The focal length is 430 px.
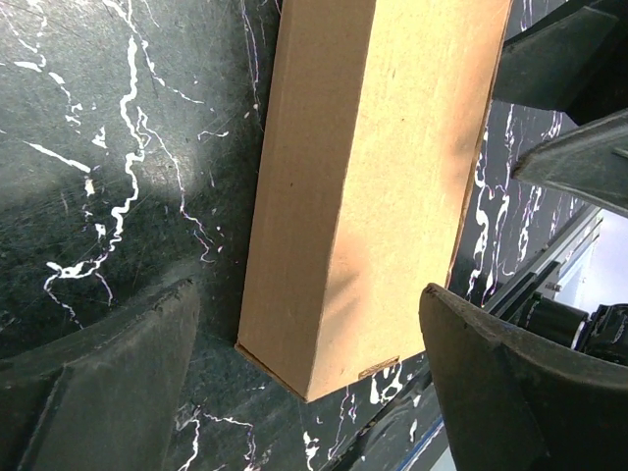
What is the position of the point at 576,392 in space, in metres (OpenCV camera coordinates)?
(0.038, 0.023, 0.060)

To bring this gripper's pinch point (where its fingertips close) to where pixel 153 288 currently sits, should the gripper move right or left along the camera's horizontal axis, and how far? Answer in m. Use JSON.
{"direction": "left", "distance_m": 0.058}

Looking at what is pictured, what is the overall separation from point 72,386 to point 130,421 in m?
0.028

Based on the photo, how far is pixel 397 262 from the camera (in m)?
0.180

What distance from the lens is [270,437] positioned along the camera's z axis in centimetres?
23.4

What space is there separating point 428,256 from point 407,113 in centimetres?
7.1

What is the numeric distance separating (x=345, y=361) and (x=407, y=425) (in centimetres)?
24.3

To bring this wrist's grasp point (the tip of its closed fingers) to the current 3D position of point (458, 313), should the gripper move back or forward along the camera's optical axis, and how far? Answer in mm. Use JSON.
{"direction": "back", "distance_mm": 39}

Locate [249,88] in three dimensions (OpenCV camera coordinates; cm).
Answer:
(-2.5, -5.7, 16.5)

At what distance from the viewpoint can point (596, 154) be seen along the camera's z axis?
0.535 ft

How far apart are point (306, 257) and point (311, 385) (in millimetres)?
49

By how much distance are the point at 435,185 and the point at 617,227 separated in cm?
66.3

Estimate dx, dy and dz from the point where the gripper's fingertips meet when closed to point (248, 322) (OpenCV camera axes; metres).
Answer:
(-0.026, 0.019, 0.037)

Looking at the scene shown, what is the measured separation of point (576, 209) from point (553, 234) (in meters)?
0.081

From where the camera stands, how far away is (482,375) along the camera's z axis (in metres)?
0.094

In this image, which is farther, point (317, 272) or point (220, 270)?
point (220, 270)

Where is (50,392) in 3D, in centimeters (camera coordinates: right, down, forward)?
(-4.1, 2.5, 6.6)

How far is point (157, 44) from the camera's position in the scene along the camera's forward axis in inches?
5.37

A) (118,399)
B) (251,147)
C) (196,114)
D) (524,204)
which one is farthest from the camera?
(524,204)

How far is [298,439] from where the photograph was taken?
0.832 feet

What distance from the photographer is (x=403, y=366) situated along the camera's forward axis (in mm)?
329

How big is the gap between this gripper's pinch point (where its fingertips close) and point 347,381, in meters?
0.053

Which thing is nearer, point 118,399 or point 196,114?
point 118,399

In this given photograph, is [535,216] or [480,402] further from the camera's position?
[535,216]

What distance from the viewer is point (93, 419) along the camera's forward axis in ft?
0.258

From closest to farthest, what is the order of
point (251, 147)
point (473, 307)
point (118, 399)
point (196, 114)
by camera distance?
point (118, 399) < point (473, 307) < point (196, 114) < point (251, 147)

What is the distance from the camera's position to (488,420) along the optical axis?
0.091m
